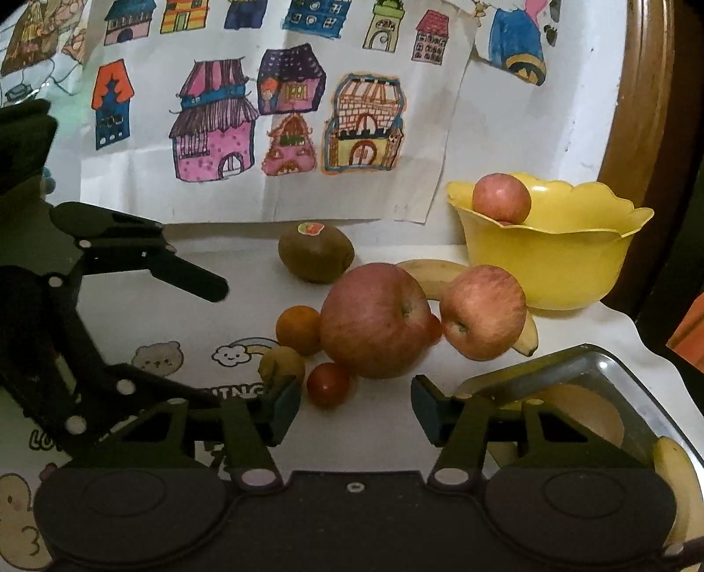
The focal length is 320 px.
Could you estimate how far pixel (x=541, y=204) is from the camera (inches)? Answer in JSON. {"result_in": 13.6}
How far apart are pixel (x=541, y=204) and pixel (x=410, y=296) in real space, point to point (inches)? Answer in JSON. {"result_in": 10.9}
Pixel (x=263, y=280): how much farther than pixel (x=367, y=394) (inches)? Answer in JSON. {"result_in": 3.2}
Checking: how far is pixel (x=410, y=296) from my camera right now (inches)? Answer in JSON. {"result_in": 7.4}
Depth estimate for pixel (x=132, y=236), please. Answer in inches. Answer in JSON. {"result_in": 6.7}
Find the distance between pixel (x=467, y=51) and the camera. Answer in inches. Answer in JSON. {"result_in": 10.0}
